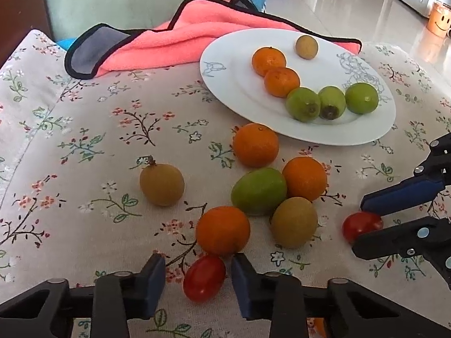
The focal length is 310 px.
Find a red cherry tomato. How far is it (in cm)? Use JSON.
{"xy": [203, 279], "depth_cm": 15.2}
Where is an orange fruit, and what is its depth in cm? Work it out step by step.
Pixel: (255, 144)
Endpoints: (232, 145), (278, 145)
Size in pixels = 278 - 232 = 46 px
Real size ≈ 3.3 cm
Distance = focal length × real size / size in pixels = 310 × 3.3 / 46 = 22.2 cm
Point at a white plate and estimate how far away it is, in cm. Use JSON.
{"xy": [231, 77], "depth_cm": 27.7}
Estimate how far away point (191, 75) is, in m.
0.302
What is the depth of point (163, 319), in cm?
15.1
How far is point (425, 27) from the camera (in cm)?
167.3
